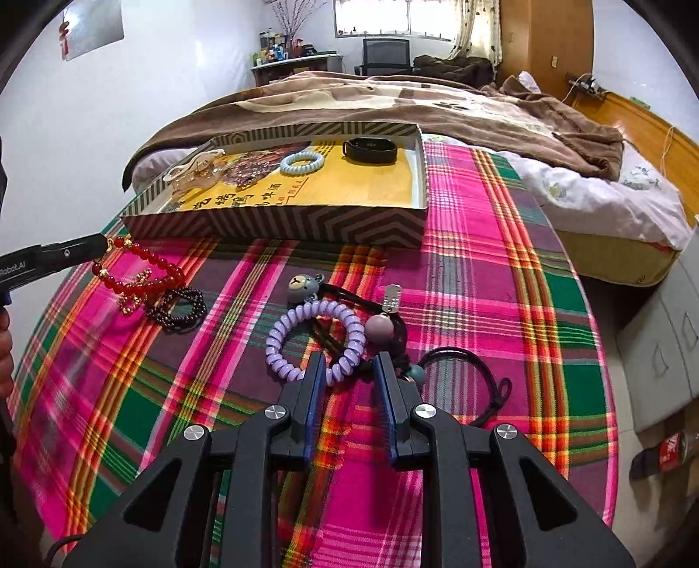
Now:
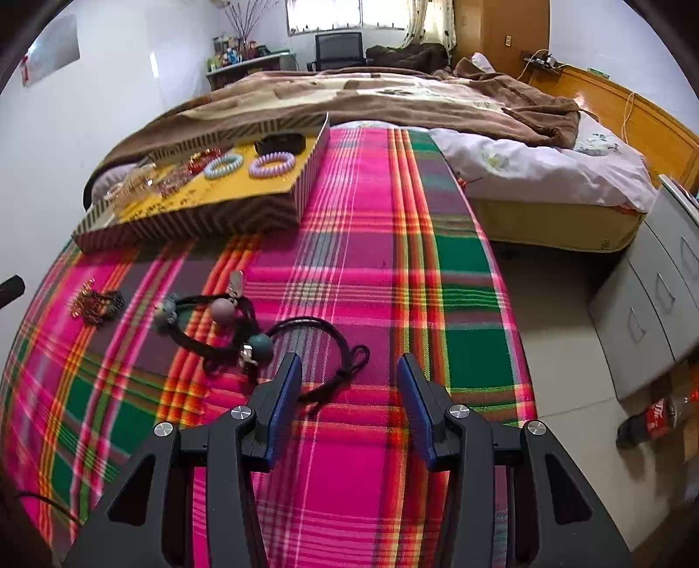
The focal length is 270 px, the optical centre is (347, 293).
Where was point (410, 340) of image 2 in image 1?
[539, 374]
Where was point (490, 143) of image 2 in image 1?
[549, 170]
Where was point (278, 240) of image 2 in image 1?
[400, 258]
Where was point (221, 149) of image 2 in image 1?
[296, 145]
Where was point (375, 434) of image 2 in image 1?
hidden
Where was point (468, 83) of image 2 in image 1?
[517, 102]
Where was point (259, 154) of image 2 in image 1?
[348, 157]
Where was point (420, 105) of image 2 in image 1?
[479, 123]
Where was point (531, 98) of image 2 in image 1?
[577, 124]
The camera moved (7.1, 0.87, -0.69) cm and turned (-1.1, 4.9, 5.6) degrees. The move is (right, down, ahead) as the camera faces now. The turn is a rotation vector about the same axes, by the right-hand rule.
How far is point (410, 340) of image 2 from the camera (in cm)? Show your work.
Match in image 1: (539, 374)
Lens distortion: too large to triangulate
Depth by eye ≈ 13.8 cm
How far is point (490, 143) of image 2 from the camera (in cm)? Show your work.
Match in image 1: (549, 170)
Lens distortion: too large to triangulate
Depth by eye ≈ 46.7 cm
